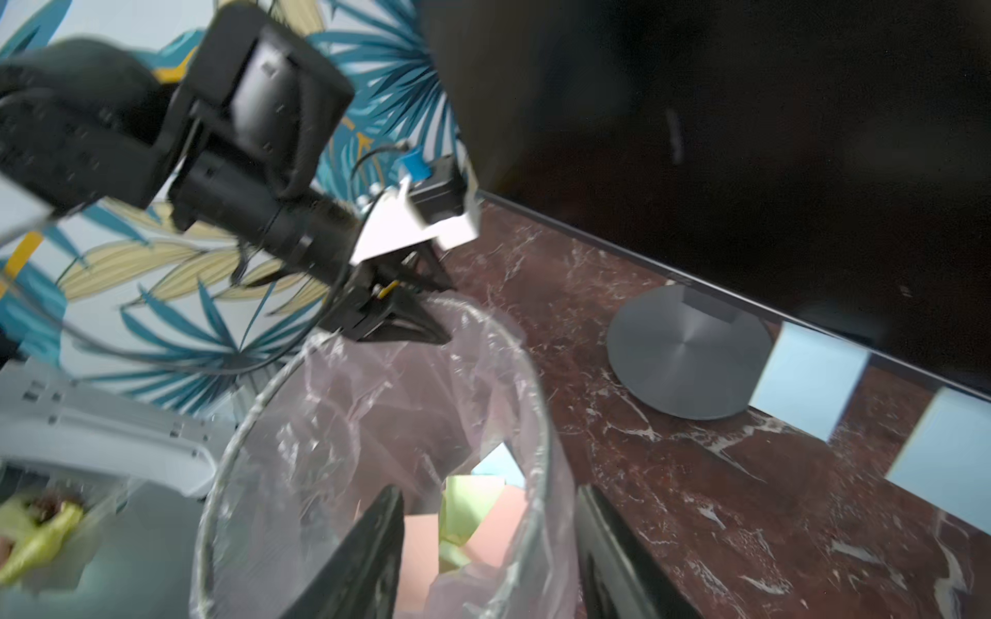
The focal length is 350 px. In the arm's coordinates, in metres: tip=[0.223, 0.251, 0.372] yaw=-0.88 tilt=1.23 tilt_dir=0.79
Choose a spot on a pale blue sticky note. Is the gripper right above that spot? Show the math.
Pale blue sticky note: pixel (813, 368)
Where the gripper would land: (546, 569)
Offset right in the image ≈ 0.212 m
Offset up in the image ≈ 0.126 m
Image right, in the arm's axes = (cos(yaw), sin(yaw)) = (cos(-0.88), sin(-0.88)) = (0.637, -0.771)
Image up, in the arm's axes = (-sin(yaw), cos(yaw)) = (0.771, 0.637)
Move = offset right * image right + offset up * image up = 0.212 * (0.637, -0.771) + 0.126 * (0.771, 0.637) = (0.232, -0.083) m
Target = tip + move = (0.223, 0.251) + (0.232, -0.083) = (0.455, 0.168) m
Length of the move = sqrt(0.232^2 + (-0.083)^2) = 0.246 m
Lined up (within 0.02 m)? 0.246 >= 0.02, so no
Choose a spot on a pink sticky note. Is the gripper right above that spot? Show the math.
Pink sticky note: pixel (486, 547)
Where the gripper would land: (546, 569)
Offset right in the image ≈ -0.067 m
Offset up in the image ≈ 0.033 m
Image right, in the arm's axes = (cos(yaw), sin(yaw)) = (cos(-0.88), sin(-0.88)) = (0.637, -0.771)
Image up, in the arm's axes = (-sin(yaw), cos(yaw)) = (0.771, 0.637)
Move = offset right * image right + offset up * image up = -0.067 * (0.637, -0.771) + 0.033 * (0.771, 0.637) = (-0.017, 0.073) m
Target = tip + move = (0.223, 0.251) + (-0.017, 0.073) = (0.206, 0.324) m
Length of the move = sqrt((-0.017)^2 + 0.073^2) = 0.075 m
Lined up (within 0.02 m)? 0.075 >= 0.02, so no
